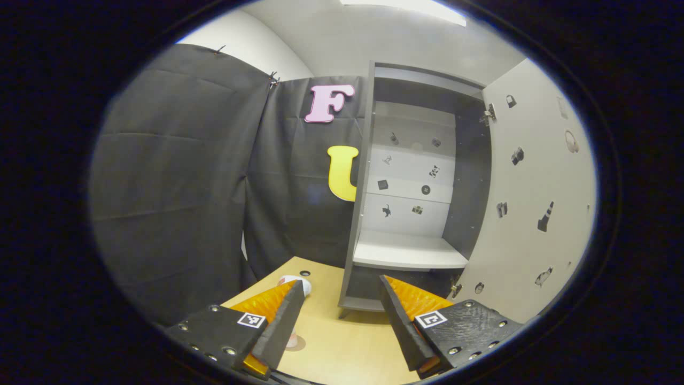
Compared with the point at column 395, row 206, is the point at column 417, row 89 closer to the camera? Yes
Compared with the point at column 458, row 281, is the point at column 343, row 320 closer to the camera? No
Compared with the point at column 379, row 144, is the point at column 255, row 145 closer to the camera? No
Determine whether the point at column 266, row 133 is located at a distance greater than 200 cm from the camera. No
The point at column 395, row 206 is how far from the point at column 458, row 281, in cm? 41.6 cm
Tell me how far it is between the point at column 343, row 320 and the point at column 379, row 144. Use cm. 81.5 cm
